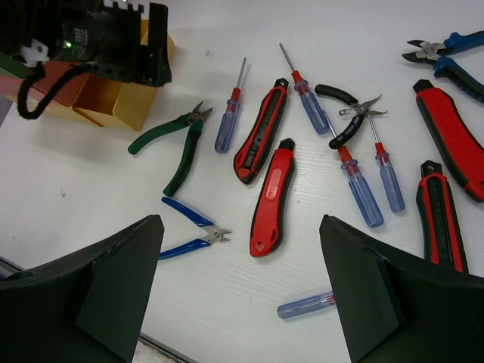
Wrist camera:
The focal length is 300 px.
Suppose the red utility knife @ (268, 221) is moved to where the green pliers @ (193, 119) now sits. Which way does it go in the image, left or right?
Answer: left
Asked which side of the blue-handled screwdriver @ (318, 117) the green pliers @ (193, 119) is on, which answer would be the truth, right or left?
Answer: left
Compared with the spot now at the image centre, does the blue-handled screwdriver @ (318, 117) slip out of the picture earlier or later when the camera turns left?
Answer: earlier
